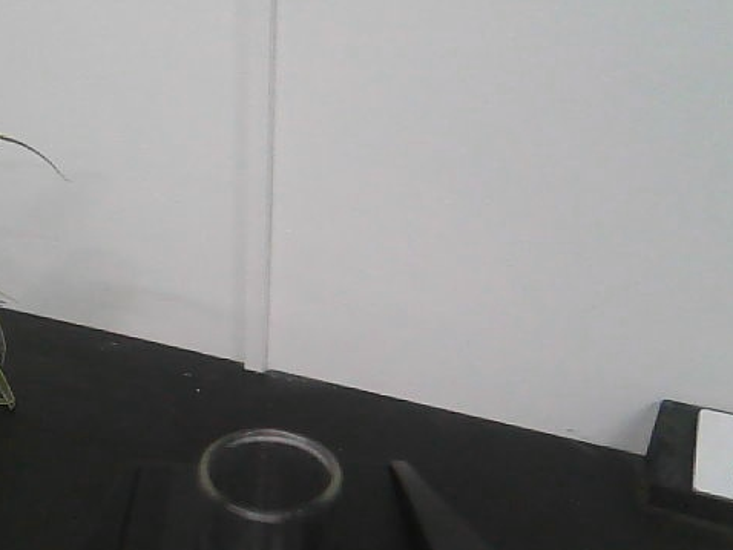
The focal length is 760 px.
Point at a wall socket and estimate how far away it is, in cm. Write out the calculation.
Pixel: (723, 454)
Endpoints: (722, 412), (722, 497)
Span in pixels = 497 - 412 = 85 px
Real span ≈ 8.2 cm
Distance from the camera = focal length * real span / span in pixels = 760 * 8.2 / 85 = 73.3 cm
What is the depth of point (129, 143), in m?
0.889
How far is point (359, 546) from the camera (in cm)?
9.1
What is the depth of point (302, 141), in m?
0.802
